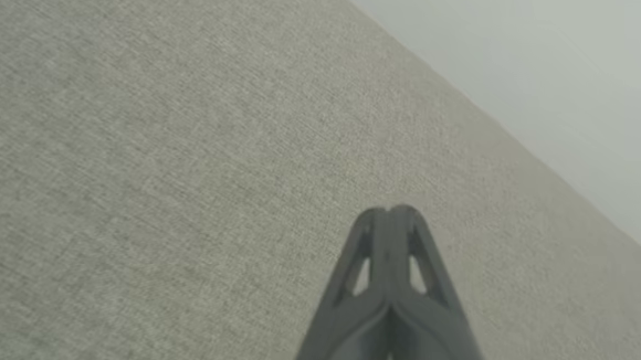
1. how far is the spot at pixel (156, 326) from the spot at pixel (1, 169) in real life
About 6.9 cm.
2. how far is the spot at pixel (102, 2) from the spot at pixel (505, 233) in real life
About 25.2 cm.
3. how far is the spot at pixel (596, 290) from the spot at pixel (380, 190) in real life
About 18.8 cm.
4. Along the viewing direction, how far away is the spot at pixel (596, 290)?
About 35.5 cm.
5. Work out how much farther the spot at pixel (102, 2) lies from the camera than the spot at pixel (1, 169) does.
About 7.2 cm.
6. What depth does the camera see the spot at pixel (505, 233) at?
About 33.2 cm.
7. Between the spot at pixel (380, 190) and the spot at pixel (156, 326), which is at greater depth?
The spot at pixel (380, 190).
